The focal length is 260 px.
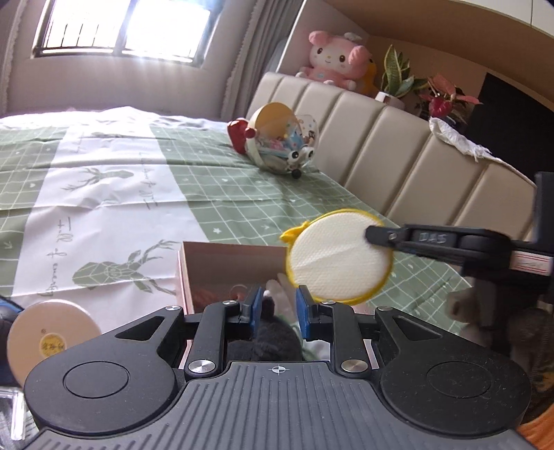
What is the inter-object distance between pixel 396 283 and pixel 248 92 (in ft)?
6.068

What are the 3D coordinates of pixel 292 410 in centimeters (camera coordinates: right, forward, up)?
(0.3, 4.6, -3.9)

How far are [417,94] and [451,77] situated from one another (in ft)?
0.936

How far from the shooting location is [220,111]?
1.925 meters

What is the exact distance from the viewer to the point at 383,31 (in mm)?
1139

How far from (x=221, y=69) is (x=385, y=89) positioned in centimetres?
136.1

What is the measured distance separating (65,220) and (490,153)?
3.077 ft

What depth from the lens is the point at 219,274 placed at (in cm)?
29.4

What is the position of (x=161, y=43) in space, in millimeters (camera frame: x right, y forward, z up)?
(-873, 1414, 1378)

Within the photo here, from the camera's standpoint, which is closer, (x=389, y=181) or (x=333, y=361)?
(x=333, y=361)

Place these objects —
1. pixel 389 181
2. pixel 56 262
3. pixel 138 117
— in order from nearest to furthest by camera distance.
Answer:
pixel 56 262 → pixel 389 181 → pixel 138 117

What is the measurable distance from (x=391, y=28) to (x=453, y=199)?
1185 mm

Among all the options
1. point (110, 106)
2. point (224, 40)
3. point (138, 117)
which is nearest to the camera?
point (138, 117)

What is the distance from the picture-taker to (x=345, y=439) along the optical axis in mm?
37

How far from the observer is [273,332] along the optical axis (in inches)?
8.19

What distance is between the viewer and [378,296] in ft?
1.339

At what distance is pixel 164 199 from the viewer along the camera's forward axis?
0.445 metres

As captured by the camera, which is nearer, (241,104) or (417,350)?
(417,350)

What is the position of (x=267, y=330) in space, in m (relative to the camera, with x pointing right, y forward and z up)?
(-0.010, 0.208, -0.086)

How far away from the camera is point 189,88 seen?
1713mm

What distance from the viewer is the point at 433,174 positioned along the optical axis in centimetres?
60.6

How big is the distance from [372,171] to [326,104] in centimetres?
33.8
